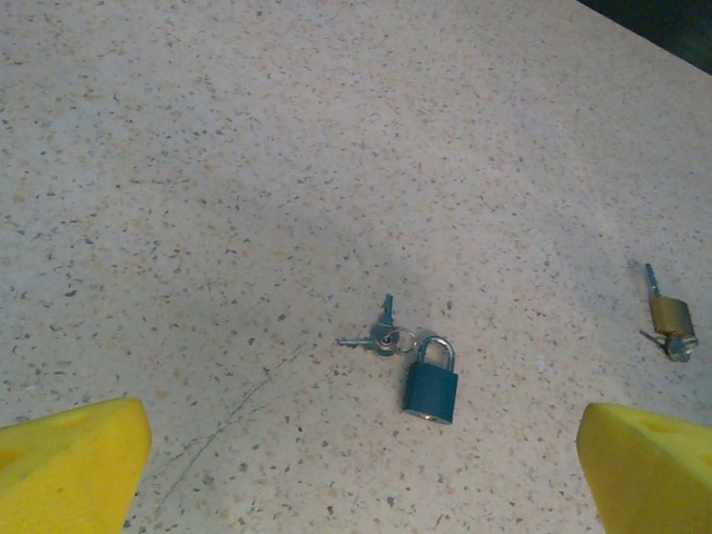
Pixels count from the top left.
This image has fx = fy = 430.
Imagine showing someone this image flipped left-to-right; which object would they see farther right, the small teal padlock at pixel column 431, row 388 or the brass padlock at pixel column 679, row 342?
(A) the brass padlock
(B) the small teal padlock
B
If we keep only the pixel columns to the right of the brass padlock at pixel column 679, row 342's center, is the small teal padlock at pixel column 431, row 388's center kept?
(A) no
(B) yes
A
